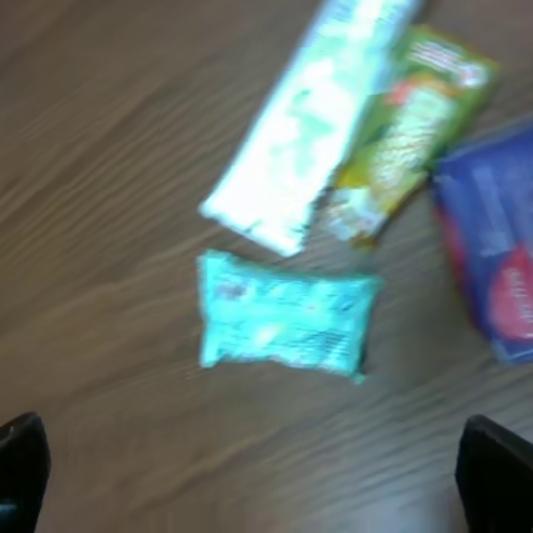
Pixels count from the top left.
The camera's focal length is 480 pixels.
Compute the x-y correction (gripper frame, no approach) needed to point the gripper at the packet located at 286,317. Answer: right 2.4 cm, down 10.5 cm
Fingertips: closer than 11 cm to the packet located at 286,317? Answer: no
